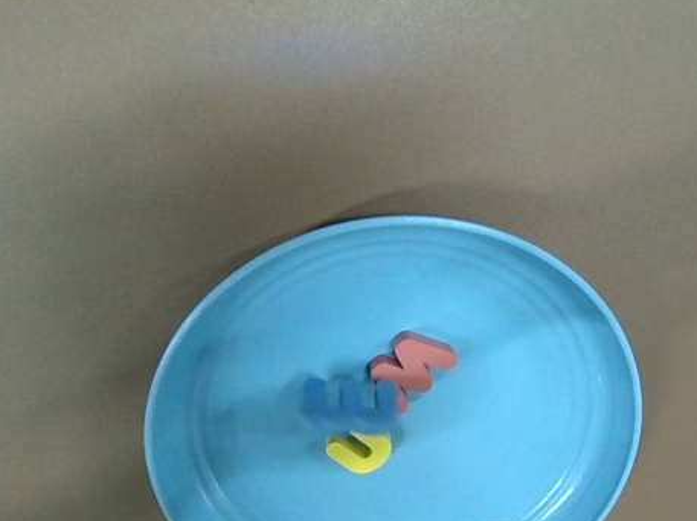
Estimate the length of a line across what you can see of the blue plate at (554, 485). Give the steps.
Real span: about 19.4 cm
Opposite edges: (145, 421), (641, 421)
Span in pixels = 641 - 145 = 496 px
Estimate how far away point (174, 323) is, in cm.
23.0
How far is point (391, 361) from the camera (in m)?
0.237
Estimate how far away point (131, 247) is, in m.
0.215
